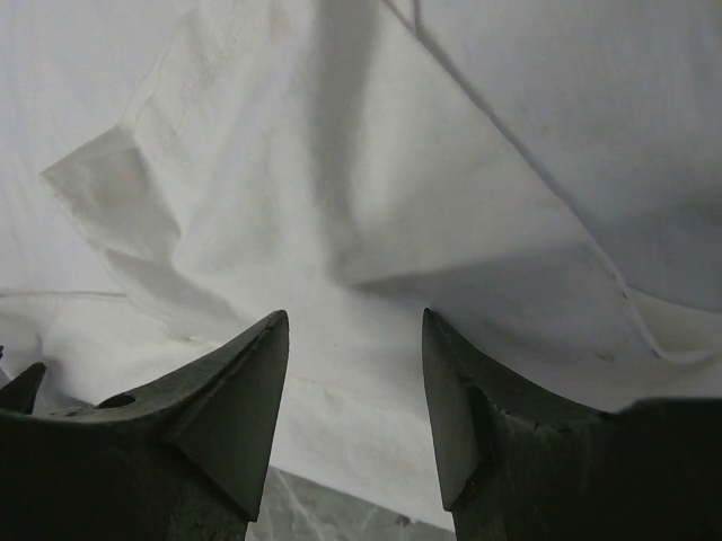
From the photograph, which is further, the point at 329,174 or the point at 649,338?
the point at 329,174

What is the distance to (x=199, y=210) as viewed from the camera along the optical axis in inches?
7.74

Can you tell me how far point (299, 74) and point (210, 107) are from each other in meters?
0.048

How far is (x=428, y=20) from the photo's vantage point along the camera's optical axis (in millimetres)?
113

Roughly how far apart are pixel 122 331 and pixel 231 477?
254mm

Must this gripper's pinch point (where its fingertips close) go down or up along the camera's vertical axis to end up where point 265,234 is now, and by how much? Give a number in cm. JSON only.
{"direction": "up", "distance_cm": 3.2}

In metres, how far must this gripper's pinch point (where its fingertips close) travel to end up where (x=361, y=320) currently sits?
0.019

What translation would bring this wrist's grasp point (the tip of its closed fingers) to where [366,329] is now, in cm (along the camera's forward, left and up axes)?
(1.9, -0.4, -0.5)

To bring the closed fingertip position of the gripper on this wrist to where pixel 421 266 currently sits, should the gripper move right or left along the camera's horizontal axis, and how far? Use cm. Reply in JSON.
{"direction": "right", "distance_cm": 2.2}

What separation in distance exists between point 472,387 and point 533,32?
81 mm

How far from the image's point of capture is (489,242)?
12.7 centimetres

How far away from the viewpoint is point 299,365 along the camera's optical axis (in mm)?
201

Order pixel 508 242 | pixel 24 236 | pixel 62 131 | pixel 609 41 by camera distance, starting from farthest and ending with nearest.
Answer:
pixel 24 236 > pixel 62 131 > pixel 508 242 > pixel 609 41

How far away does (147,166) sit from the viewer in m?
0.206

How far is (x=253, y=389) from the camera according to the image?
10.5 cm

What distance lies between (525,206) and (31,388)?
0.492 m

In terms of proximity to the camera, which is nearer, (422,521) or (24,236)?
(422,521)

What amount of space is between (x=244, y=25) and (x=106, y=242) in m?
0.118

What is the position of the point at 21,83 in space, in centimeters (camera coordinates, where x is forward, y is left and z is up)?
(24.5, 19.5, 10.3)

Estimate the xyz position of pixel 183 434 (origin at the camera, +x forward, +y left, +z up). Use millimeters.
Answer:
(67, 28, -25)

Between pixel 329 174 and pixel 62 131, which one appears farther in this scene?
pixel 62 131

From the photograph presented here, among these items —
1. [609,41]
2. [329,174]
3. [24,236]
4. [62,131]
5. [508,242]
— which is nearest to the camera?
[609,41]

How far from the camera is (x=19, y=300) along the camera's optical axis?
411mm

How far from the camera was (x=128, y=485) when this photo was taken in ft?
0.184

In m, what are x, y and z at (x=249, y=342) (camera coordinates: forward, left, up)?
(0.113, 0.031, -0.019)

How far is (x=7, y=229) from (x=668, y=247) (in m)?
0.445

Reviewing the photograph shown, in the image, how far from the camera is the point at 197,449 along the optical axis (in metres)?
0.073
